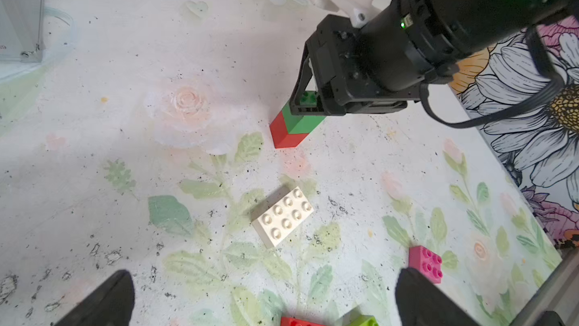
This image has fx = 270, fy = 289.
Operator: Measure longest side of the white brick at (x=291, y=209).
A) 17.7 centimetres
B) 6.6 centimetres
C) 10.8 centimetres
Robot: B) 6.6 centimetres
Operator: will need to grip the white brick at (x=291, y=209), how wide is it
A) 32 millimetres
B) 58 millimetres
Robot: A) 32 millimetres
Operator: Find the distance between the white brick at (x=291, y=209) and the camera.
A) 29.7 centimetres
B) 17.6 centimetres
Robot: A) 29.7 centimetres
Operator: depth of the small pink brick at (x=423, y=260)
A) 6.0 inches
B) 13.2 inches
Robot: B) 13.2 inches
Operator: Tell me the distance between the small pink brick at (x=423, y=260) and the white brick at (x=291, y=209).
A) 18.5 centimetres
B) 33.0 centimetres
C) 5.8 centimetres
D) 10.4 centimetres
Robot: A) 18.5 centimetres
